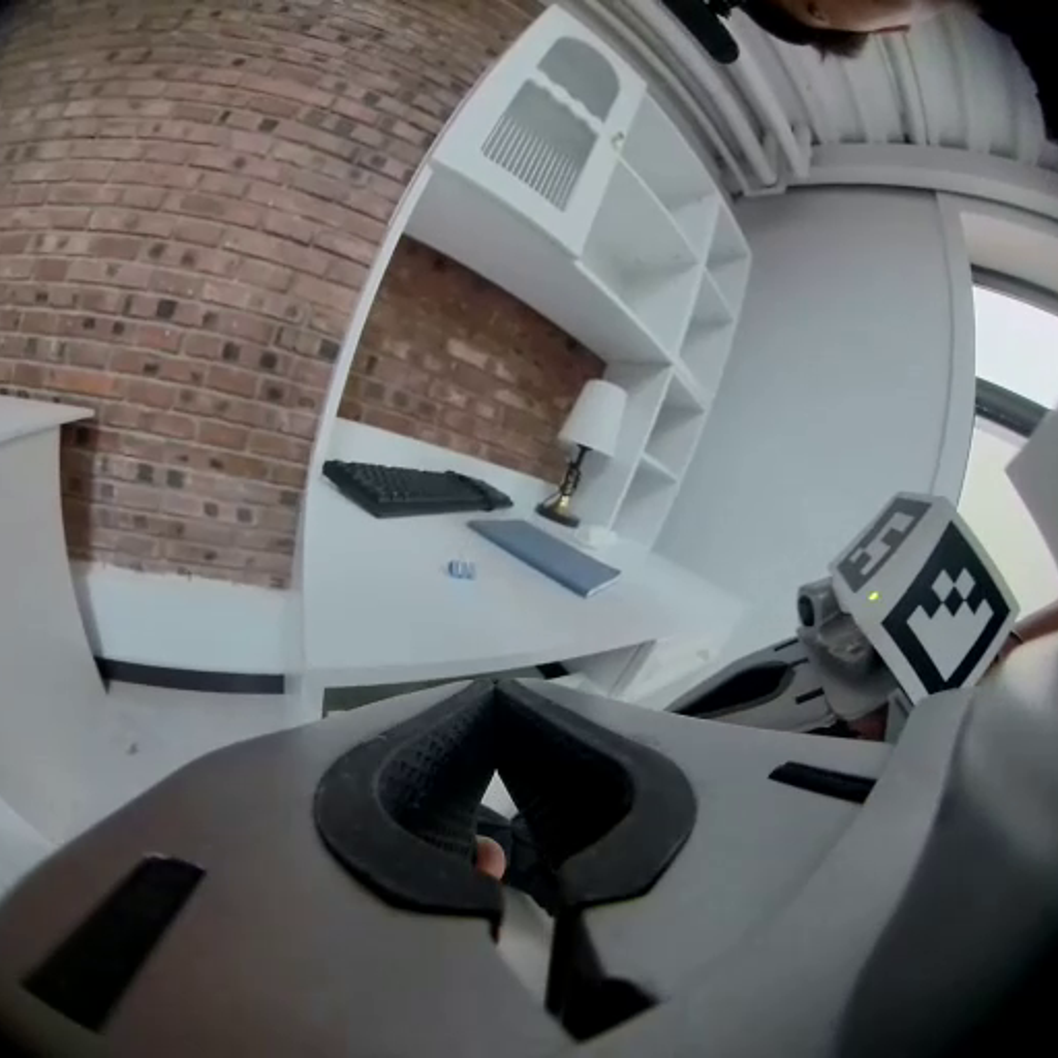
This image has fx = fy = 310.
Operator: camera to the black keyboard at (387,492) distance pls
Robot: 40.5cm
